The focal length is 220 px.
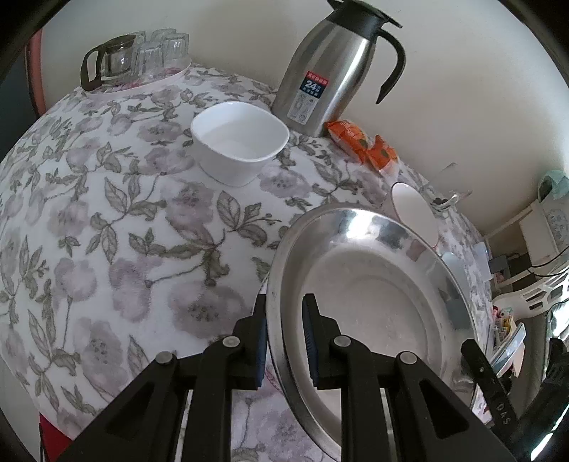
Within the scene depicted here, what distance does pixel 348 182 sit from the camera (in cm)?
34.4

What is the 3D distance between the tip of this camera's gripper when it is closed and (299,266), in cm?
3.6

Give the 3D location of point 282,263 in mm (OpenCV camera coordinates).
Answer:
(-1, 11, 127)

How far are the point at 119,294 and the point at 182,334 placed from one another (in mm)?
77

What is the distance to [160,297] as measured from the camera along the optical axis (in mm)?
184

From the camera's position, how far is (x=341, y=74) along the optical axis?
254 mm

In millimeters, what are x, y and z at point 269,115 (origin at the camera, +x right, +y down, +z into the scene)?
(-19, -173, 257)

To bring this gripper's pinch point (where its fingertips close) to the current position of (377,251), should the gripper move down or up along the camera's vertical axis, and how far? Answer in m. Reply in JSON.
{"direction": "up", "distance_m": 0.027}

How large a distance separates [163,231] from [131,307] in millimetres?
89

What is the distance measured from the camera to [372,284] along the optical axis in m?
0.192

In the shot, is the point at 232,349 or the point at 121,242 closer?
the point at 232,349

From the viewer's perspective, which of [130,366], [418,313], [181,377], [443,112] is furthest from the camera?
[443,112]

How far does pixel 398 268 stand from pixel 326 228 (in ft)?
0.336

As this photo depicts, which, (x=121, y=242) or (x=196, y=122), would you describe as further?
(x=196, y=122)

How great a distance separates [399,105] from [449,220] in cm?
32.0

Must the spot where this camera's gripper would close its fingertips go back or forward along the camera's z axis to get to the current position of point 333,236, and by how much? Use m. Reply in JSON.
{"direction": "forward", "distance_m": 0.055}

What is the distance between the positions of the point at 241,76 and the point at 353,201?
0.402 metres

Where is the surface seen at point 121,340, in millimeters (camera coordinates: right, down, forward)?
(-156, 93, 152)

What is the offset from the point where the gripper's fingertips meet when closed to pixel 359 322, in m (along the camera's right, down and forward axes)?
(0.064, 0.031, 0.037)

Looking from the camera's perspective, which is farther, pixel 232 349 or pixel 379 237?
pixel 379 237

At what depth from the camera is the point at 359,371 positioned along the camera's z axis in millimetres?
62

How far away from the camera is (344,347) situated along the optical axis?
0.076m

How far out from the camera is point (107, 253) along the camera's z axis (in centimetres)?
17.7

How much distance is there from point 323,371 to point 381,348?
0.125 m

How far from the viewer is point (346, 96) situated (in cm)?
29.8

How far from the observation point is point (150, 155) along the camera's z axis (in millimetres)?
239

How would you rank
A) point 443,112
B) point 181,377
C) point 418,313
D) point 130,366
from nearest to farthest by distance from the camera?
point 181,377
point 130,366
point 418,313
point 443,112
